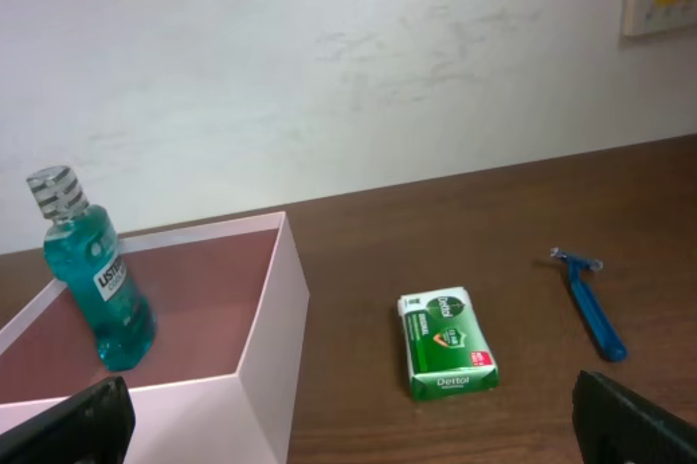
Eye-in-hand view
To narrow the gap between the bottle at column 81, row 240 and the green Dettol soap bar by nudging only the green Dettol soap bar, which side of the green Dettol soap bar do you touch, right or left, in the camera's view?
Right
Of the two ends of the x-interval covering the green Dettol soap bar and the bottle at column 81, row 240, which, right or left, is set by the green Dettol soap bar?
Right
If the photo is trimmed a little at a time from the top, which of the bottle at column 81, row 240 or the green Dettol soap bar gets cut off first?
The bottle
